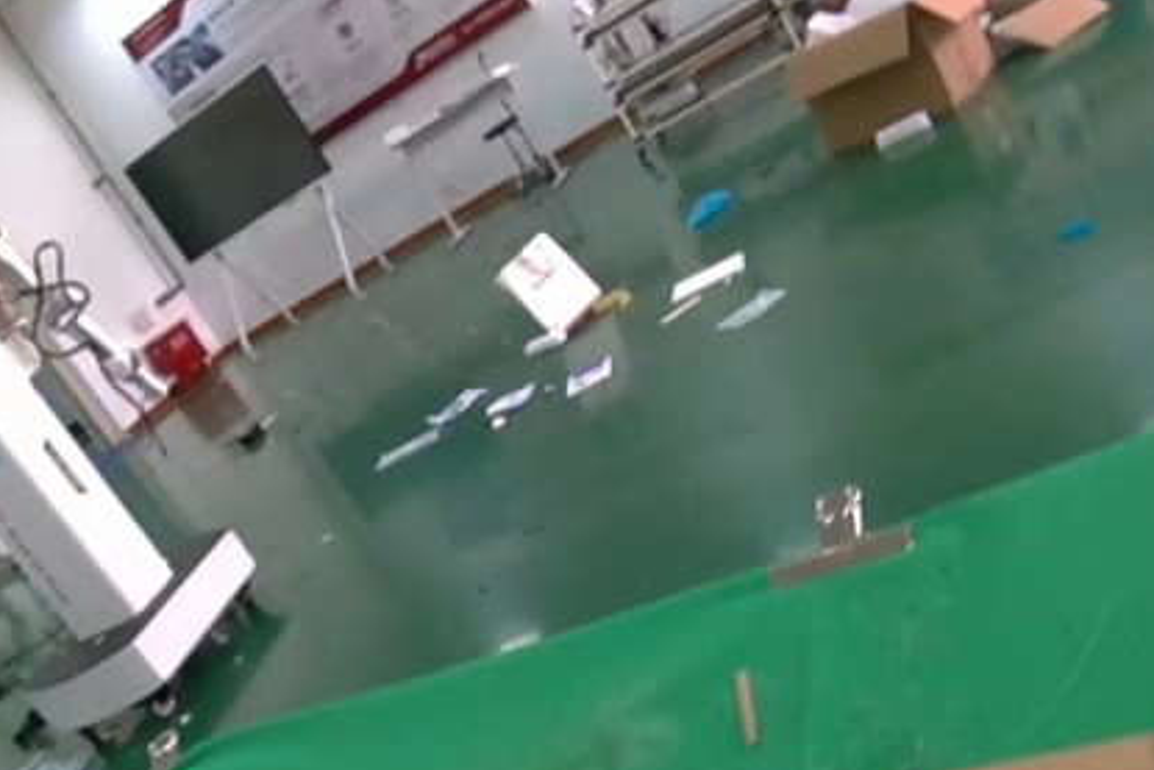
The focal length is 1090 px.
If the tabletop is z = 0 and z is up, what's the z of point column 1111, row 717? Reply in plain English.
It's 0.000 meters up.
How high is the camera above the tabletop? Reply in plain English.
It's 0.309 meters up.
